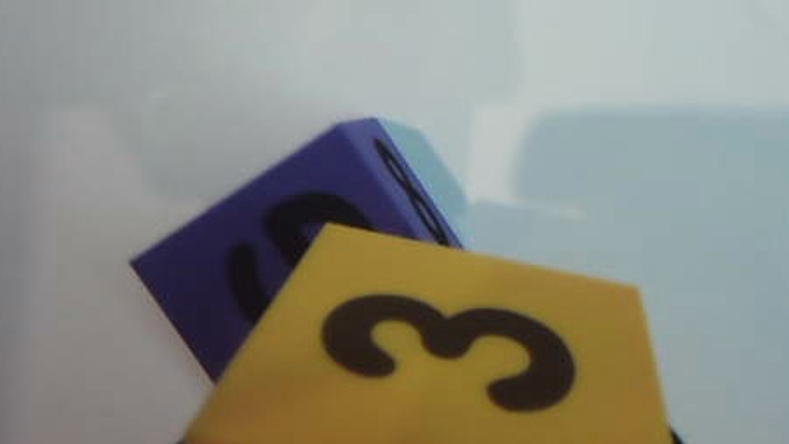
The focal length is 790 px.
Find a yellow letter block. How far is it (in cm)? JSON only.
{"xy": [427, 399], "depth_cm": 8.5}
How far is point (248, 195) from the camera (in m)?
0.155
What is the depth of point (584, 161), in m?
0.207
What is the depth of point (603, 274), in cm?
20.9
